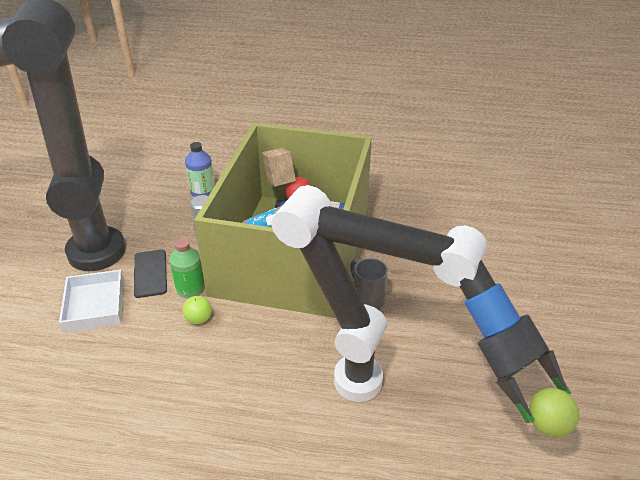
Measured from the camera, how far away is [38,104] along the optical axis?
1.196 metres

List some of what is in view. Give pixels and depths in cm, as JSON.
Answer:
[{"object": "bottle", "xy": [199, 171], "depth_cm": 160.6}, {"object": "tray", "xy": [92, 301], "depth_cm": 136.3}]

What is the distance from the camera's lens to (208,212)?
127.5cm

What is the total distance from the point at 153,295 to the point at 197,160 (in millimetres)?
400

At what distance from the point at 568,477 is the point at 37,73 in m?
1.189

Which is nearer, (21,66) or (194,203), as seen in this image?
(21,66)

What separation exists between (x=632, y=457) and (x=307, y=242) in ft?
2.277

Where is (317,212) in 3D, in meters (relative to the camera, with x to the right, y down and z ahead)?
(-0.004, -0.044, 0.974)

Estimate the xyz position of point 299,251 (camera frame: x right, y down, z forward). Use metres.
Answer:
(-0.041, 0.023, 1.227)

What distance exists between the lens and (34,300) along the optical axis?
4.494 feet

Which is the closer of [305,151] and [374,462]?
[374,462]

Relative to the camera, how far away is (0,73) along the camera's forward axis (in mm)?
2242

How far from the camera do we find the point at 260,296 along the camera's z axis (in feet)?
4.393

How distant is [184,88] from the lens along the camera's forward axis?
215.2cm

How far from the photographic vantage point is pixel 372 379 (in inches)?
45.85

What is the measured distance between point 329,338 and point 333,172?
467mm

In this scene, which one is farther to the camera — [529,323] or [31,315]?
[31,315]

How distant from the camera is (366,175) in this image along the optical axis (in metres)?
1.488
